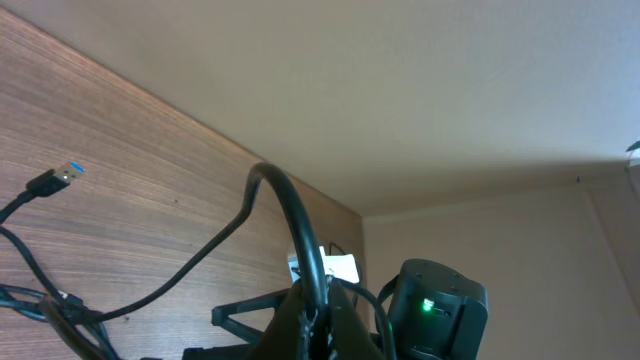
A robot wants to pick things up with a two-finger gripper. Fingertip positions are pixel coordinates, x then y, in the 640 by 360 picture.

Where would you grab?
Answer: [[217, 223], [228, 286]]

